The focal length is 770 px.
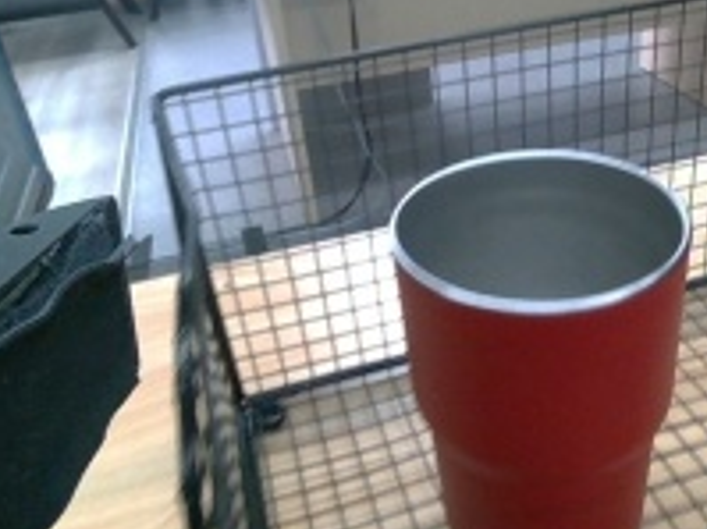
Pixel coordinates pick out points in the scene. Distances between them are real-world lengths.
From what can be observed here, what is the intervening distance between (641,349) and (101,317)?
155mm

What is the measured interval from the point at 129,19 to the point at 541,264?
3.415 meters

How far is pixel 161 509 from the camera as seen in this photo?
1.110 feet

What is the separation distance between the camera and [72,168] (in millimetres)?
2154

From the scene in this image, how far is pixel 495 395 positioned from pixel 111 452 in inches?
8.94

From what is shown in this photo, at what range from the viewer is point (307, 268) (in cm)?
47.6

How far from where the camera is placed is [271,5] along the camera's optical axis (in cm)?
150.9

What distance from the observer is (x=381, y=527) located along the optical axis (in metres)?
0.308

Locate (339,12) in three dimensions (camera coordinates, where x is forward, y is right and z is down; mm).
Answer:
(1529, -27, -507)

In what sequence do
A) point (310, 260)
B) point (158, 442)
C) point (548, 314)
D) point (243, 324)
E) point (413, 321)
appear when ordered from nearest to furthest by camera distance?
point (548, 314) < point (413, 321) < point (158, 442) < point (243, 324) < point (310, 260)

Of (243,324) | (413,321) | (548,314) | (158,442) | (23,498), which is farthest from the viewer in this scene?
(243,324)

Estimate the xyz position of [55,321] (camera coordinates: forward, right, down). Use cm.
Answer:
(7.4, -2.7, 0.5)

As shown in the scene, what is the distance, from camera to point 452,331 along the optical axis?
0.663ft

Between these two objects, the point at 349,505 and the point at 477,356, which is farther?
the point at 349,505

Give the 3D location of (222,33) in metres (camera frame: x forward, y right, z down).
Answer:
(3.032, -0.509, -0.906)

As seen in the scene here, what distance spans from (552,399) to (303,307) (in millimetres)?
252

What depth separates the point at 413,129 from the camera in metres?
1.867

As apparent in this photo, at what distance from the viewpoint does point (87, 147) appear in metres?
2.265

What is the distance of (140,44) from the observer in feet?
9.970

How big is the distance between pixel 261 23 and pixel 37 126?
3.371 feet

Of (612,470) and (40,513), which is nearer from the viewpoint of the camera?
(40,513)

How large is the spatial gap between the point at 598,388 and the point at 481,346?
0.034m

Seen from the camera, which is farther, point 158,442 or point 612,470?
point 158,442
